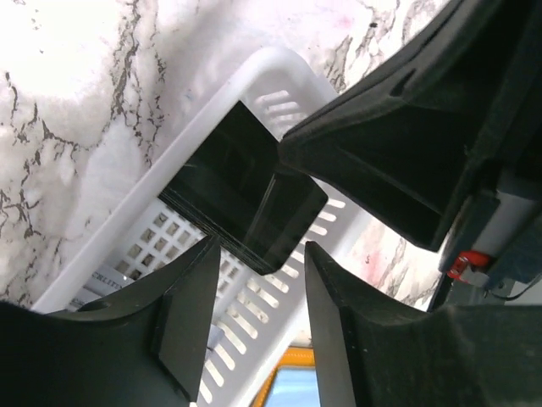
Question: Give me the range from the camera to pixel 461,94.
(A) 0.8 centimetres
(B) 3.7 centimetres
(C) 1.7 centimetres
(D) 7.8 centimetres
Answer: D

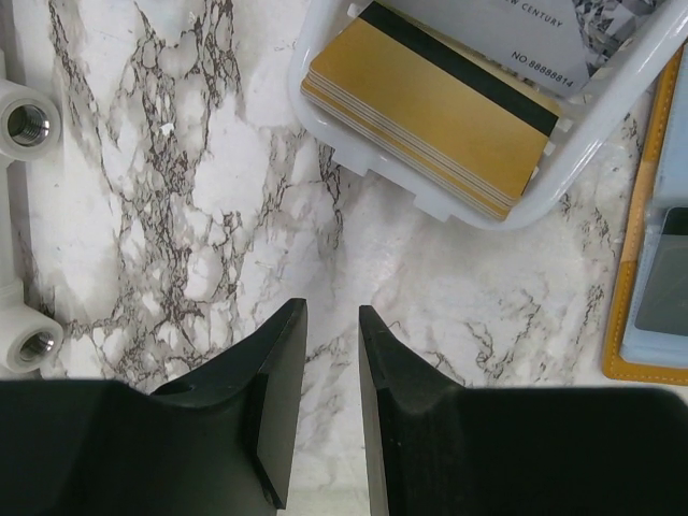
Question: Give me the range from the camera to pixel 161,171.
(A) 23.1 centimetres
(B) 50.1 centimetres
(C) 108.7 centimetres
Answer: A

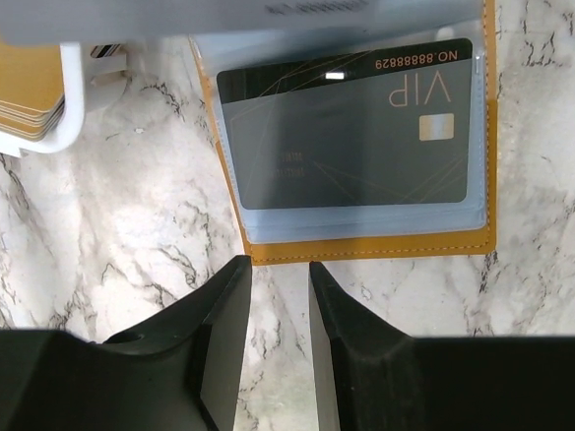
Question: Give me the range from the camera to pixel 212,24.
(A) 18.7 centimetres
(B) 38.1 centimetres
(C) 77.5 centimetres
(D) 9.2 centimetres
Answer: D

